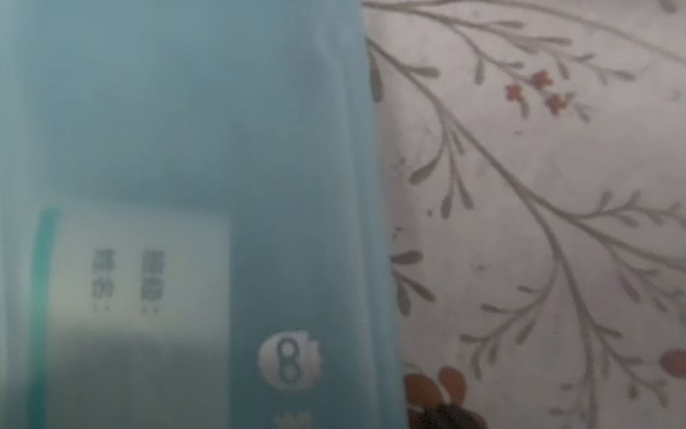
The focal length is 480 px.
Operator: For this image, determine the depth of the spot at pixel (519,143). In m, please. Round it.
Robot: Depth: 0.12 m.
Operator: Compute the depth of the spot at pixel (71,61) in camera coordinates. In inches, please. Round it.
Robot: Looks like 4 in.
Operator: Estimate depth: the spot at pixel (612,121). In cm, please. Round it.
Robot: 12 cm from the camera.
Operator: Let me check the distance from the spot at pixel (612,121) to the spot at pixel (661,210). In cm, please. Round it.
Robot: approx 2 cm
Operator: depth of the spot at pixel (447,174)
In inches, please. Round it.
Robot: Roughly 4 in from the viewpoint.
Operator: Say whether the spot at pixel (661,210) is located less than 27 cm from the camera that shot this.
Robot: Yes.
